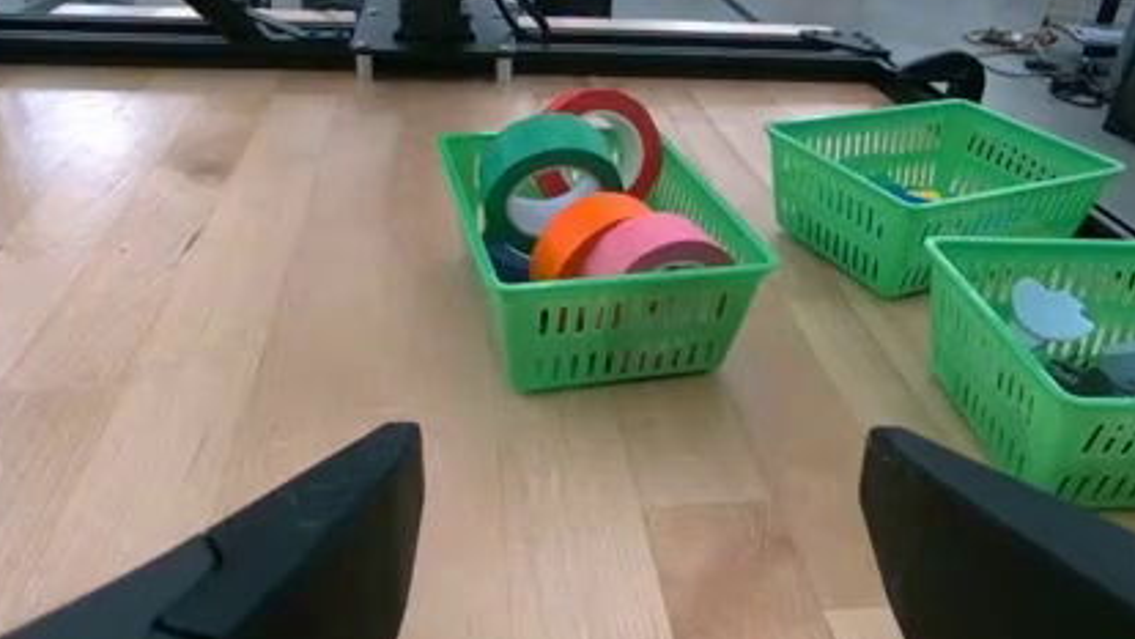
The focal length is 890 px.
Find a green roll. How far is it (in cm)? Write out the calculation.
Position in the image: (552, 141)
Edges: (482, 213), (601, 134)
Size in the image = √((601 − 482)² + (213 − 134)²) = 143 px
Actual size ≈ 6.0 cm
Depth = focal length × actual size / size in the image = 890 × 6.0 / 143 = 37.3 cm
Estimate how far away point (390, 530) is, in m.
0.091
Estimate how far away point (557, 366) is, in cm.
35.0
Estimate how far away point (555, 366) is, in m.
0.349
